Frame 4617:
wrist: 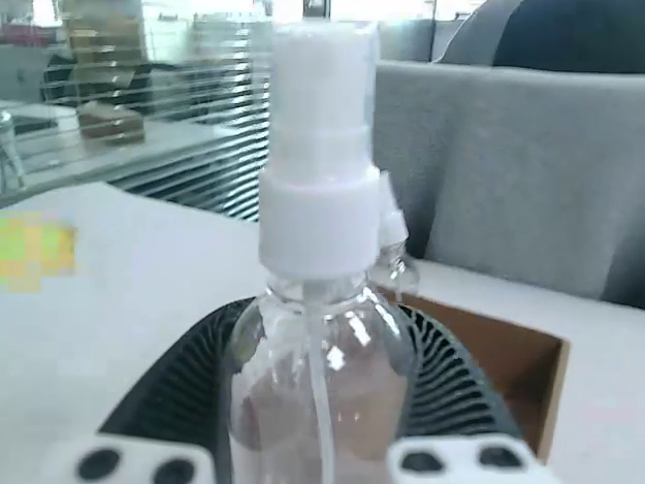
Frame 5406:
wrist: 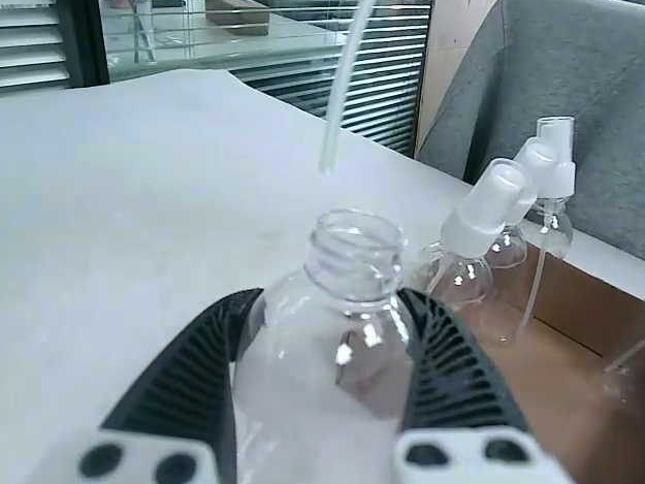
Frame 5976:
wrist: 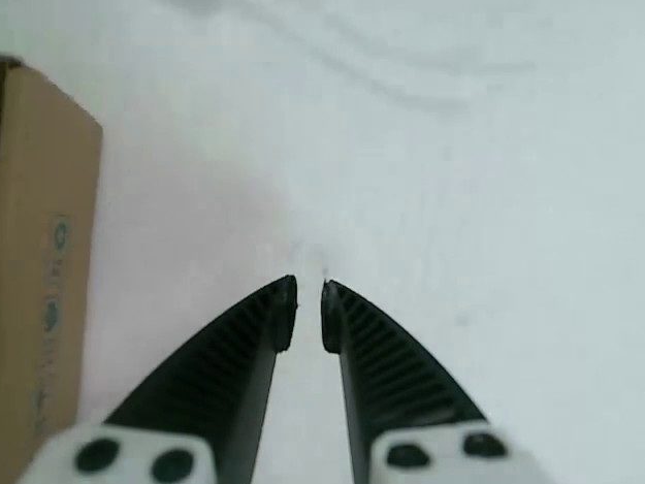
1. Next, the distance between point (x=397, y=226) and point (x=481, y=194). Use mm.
36
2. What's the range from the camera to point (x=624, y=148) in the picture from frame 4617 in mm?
381
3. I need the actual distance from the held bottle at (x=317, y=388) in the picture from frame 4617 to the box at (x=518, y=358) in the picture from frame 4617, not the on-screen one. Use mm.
255
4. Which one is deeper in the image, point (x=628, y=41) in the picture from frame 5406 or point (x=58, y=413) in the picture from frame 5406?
point (x=628, y=41) in the picture from frame 5406
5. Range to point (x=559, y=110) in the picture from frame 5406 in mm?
440
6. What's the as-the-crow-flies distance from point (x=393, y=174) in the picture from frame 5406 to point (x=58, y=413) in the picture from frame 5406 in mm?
380
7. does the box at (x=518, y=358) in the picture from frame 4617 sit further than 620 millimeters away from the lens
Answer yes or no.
no
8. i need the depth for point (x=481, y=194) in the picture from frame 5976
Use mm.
186
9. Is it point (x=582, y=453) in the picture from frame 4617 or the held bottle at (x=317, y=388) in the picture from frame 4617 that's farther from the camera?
point (x=582, y=453) in the picture from frame 4617
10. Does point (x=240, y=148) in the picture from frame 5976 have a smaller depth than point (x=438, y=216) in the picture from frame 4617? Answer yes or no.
yes
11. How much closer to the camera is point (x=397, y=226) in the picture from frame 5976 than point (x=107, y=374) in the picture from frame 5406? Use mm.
68
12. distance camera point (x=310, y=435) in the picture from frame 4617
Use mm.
90
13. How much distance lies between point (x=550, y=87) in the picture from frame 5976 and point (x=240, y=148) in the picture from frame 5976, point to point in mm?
126
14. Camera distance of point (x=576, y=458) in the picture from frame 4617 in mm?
262
